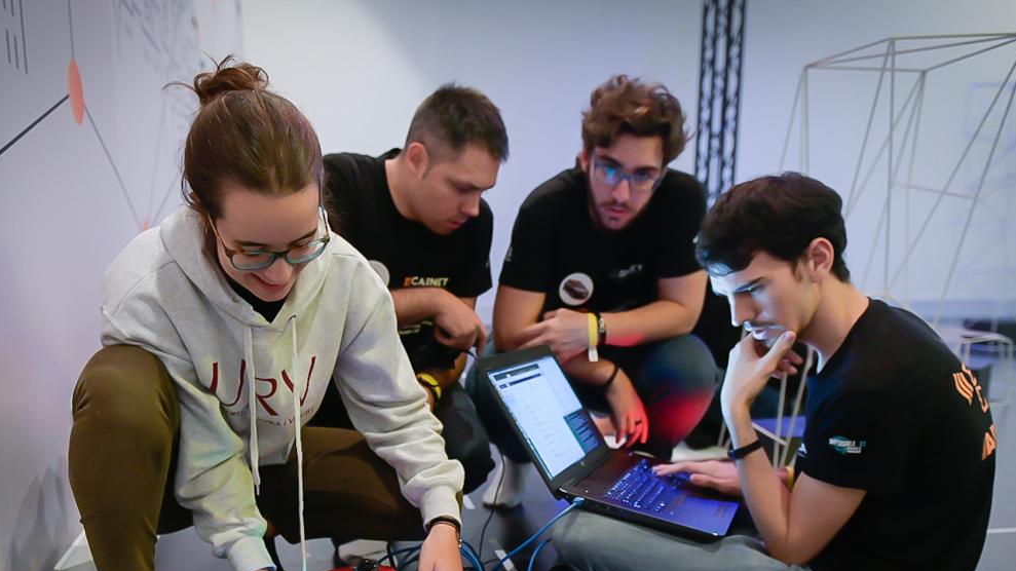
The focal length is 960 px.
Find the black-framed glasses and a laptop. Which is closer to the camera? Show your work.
Black-framed glasses: pixel (271, 257), depth ~ 119.7 cm
Laptop: pixel (592, 457), depth ~ 174.5 cm
Comparison: 119.7 < 174.5
Answer: black-framed glasses
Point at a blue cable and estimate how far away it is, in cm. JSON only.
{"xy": [534, 536], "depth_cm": 181.1}
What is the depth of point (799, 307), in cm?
138.6
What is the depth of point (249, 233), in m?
1.179
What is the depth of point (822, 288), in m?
1.386
